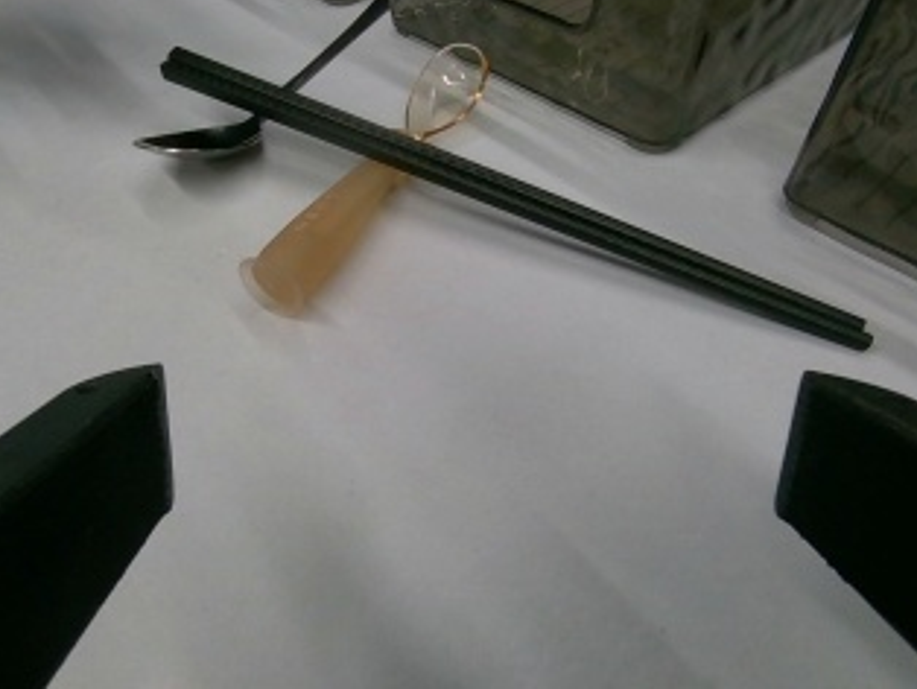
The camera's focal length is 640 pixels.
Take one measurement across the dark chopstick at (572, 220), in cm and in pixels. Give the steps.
Real span ≈ 23.2 cm
Edges: (167, 59), (870, 339)
Span in the image = √((870 - 167)² + (339 - 59)²) = 757 px
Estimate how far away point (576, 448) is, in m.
0.14
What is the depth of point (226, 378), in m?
0.17
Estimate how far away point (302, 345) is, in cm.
17.3
